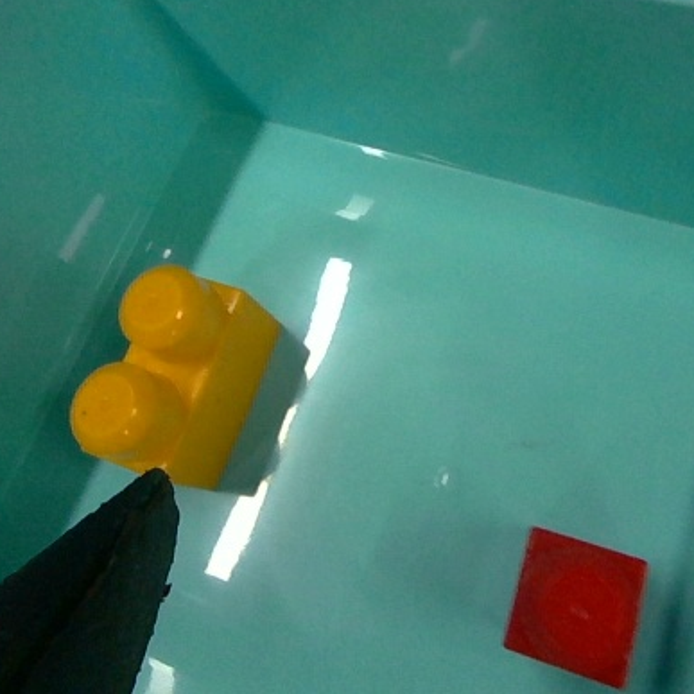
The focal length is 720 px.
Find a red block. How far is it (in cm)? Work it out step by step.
Position in the image: (576, 608)
Opposite edges: (517, 589), (637, 625)
Span in pixels = √((637 - 517)² + (625 - 589)²) = 125 px
True span ≈ 2.9 cm
Distance from the camera = focal length · true span / span in pixels = 720 · 2.9 / 125 = 16.7 cm
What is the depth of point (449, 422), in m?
0.224
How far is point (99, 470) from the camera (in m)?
0.233
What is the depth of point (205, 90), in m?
0.256
